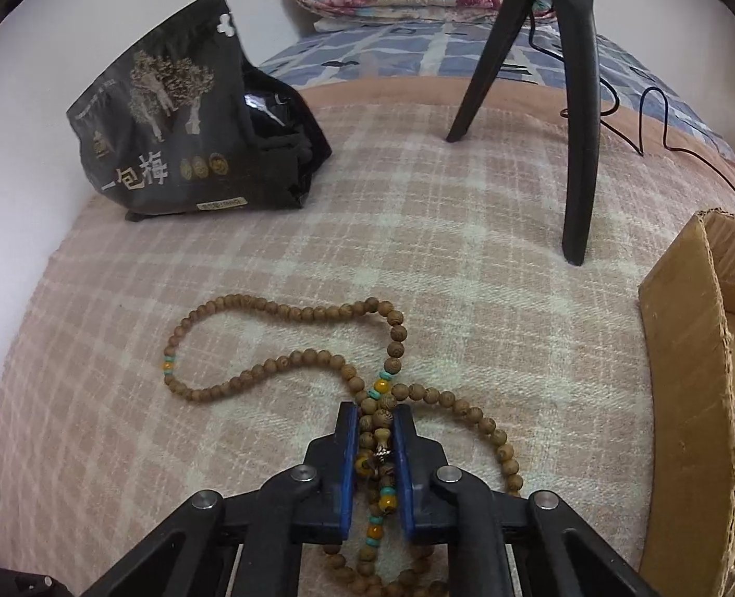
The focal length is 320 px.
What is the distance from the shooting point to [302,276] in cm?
16.7

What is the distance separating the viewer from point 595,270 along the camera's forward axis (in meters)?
0.138

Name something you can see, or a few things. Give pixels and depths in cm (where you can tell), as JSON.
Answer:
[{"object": "cardboard box", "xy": [690, 383]}, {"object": "long wooden bead necklace", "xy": [283, 365]}, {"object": "black tripod", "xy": [578, 122], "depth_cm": 11.4}]

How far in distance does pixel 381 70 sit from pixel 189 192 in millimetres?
325

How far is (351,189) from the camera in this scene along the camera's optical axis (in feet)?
0.658

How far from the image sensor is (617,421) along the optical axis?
96 millimetres

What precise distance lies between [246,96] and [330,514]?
0.185 metres

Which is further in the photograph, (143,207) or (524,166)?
(143,207)

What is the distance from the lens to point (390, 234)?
0.172 metres

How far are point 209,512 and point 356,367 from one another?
0.285ft

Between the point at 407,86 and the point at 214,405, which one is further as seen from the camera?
the point at 407,86

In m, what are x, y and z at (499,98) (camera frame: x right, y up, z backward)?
(0.126, 0.199, -0.250)

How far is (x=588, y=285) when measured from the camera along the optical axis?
0.440 ft

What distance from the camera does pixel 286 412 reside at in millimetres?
129

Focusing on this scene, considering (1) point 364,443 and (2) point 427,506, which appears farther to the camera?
(1) point 364,443

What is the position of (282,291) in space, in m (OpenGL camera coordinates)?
(-0.045, 0.004, -0.165)

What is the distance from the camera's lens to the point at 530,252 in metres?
0.151

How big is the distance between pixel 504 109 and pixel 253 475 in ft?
1.073
